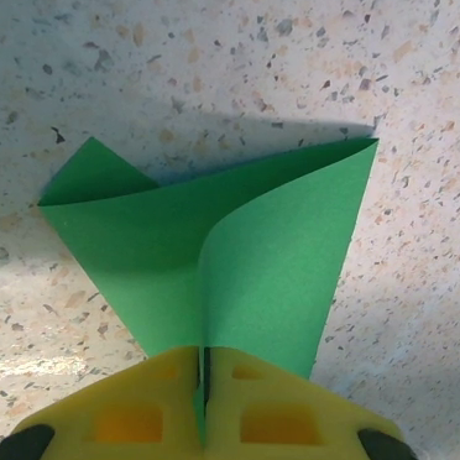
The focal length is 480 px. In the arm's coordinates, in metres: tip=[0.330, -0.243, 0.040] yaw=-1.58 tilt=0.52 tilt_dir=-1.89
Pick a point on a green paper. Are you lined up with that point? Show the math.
Green paper: at (224, 259)
Going straight down, the gripper lands at: (153, 289)
Error right in the picture ≈ 0.019 m
Error up in the picture ≈ 0.002 m
Picture right, in the arm's axes = (cos(yaw), sin(yaw)) = (cos(-1.58), sin(-1.58)) = (-0.009, -1.000)
Picture up, in the arm's axes = (-sin(yaw), cos(yaw)) = (1.000, -0.009)
Move = error right × picture right + error up × picture up = 0.019 × (-0.009, -1.000) + 0.002 × (1.000, -0.009) = (0.002, -0.019) m
New position = tip + move = (0.330, -0.243) + (0.002, -0.019) = (0.332, -0.262) m
Distance to move = √(0.002² + (-0.019)²) = 0.019 m
Lined up (within 0.02 m)? 0.019 < 0.02, so yes
